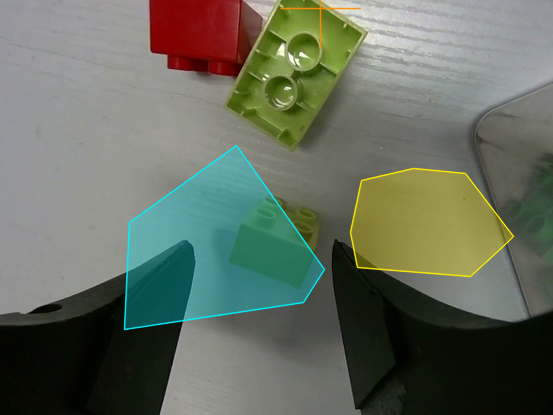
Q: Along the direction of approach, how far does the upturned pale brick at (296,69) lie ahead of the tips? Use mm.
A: The forward offset of the upturned pale brick at (296,69) from the gripper's fingertips along the gripper's axis is 31 mm.
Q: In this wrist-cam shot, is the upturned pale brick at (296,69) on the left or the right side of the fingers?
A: To line up with the upturned pale brick at (296,69), the gripper must shift right.
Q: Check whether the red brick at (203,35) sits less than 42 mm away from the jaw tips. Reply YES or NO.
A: NO
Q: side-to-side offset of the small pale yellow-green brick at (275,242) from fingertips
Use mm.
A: The side-to-side move that centers the gripper on the small pale yellow-green brick at (275,242) is 6 mm right.
